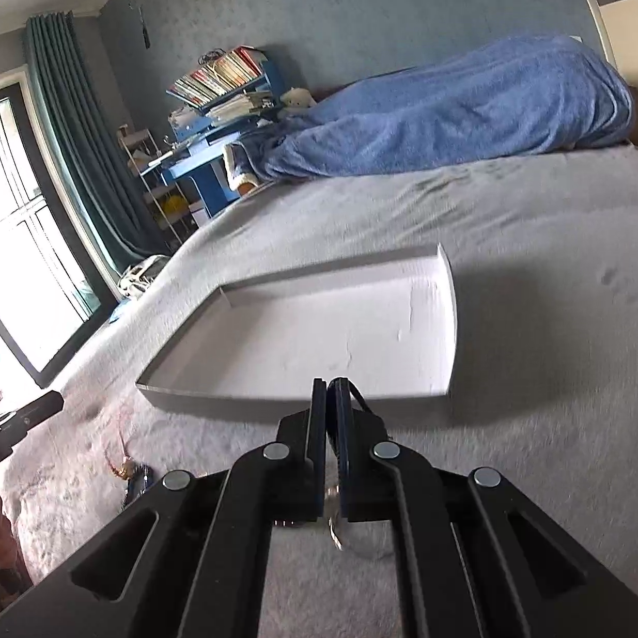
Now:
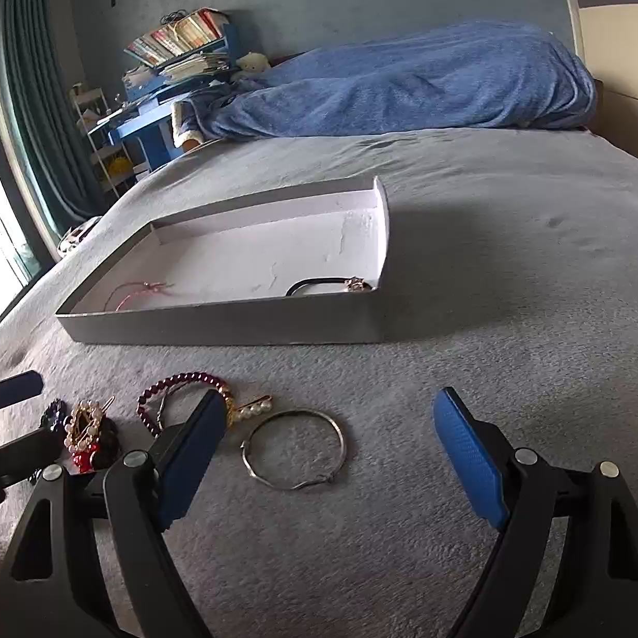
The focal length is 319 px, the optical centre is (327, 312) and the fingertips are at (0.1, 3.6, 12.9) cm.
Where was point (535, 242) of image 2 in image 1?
[592, 303]
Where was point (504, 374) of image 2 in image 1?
[554, 455]
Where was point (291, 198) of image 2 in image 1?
[357, 265]
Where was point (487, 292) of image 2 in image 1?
[546, 368]
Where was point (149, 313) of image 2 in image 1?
[238, 400]
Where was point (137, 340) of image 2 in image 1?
[221, 416]
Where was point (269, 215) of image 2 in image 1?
[338, 281]
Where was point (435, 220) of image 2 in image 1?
[497, 285]
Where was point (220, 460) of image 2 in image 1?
[311, 533]
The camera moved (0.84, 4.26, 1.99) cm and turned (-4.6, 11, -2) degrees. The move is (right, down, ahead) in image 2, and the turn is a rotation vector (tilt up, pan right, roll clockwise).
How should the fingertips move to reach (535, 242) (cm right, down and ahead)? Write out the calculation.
Same point in image 1: (592, 303)
Lens distortion: too large to triangulate
Estimated depth ≈ 22.7 cm
Right of the camera ≈ 18.0 cm
Down from the camera ≈ -6.0 cm
Offset = (right, down, depth) − fingertips = (18.0, -6.0, 22.7) − (0.1, 3.6, 12.9) = (17.9, -9.6, 9.8) cm
Is that point where the fingertips would close? no
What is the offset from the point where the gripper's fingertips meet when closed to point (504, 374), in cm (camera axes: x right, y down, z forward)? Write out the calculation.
Same point in image 1: (554, 455)
Lens distortion: too large to triangulate
Estimated depth ≈ 14.3 cm
Right of the camera ≈ 9.1 cm
Down from the camera ≈ 3.2 cm
Offset = (right, down, depth) − fingertips = (9.1, 3.2, 14.3) − (0.1, 3.6, 12.9) = (9.0, -0.4, 1.4) cm
Is that point where the fingertips would close? no
